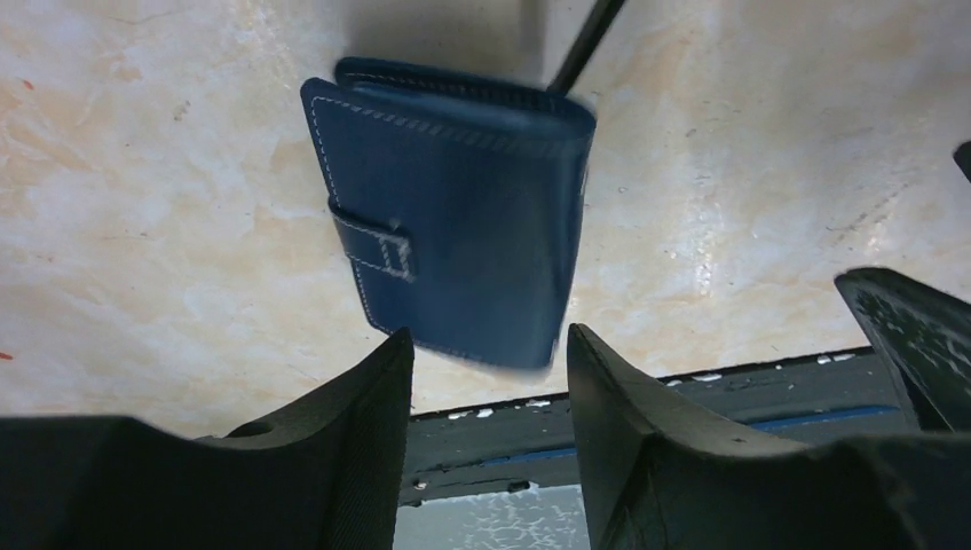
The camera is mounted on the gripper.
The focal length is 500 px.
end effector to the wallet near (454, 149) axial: 2cm
